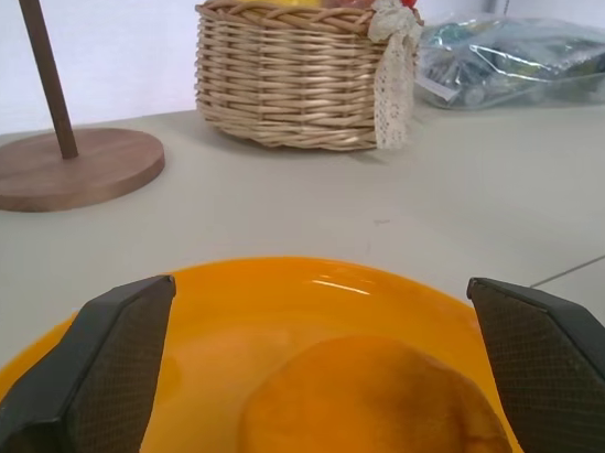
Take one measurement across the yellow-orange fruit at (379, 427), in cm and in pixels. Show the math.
Real span: about 6.3 cm
Opposite edges: (239, 427), (501, 427)
Apparent span = 501 - 239 = 262 px
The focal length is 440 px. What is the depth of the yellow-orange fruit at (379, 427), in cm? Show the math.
Depth = focal length * real span / apparent span = 440 * 6.3 / 262 = 10.6 cm
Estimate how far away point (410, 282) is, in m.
0.177
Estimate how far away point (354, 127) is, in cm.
35.4
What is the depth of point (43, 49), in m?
0.279
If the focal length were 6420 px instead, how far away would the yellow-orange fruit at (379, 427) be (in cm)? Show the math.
Depth = focal length * real span / apparent span = 6420 * 6.3 / 262 = 154.4 cm
